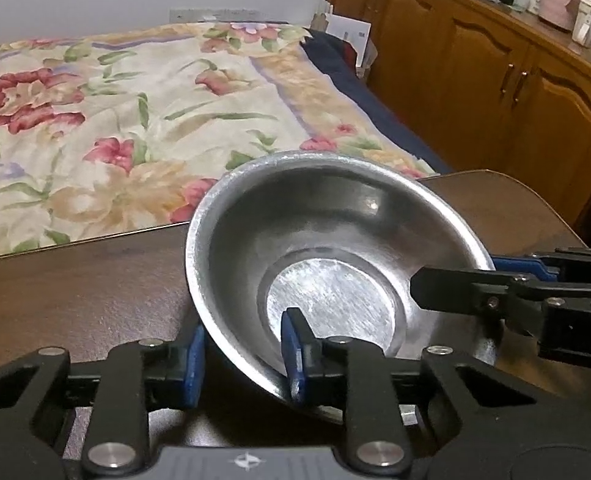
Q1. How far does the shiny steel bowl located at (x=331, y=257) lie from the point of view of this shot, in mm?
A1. 211

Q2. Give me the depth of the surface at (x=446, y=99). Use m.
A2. 1.484

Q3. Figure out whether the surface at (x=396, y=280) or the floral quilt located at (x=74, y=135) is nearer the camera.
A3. surface at (x=396, y=280)

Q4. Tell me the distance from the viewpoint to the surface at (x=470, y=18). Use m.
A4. 1.281

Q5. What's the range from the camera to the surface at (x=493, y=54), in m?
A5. 1.241

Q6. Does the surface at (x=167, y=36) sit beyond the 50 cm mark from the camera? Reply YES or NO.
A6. YES

